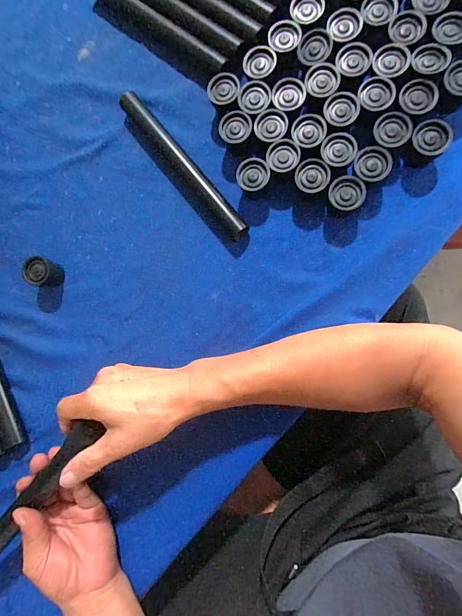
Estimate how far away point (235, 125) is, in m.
0.345
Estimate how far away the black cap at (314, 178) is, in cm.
34.5
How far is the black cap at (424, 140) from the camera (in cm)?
32.7
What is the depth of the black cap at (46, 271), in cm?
39.4
